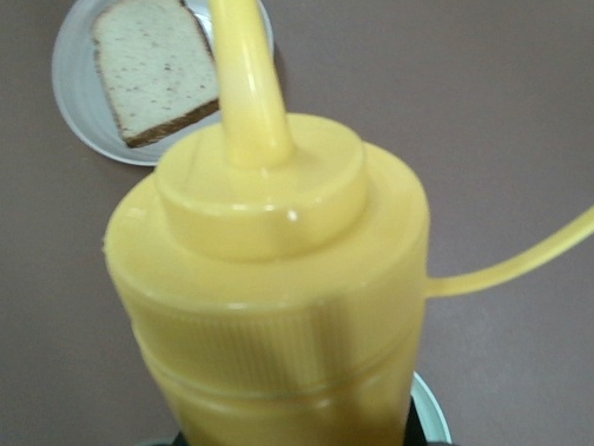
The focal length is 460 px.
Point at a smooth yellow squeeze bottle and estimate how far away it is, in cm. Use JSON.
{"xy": [266, 254], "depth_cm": 6.9}
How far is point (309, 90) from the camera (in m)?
0.41
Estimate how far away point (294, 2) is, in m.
0.43
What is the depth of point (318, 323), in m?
0.07
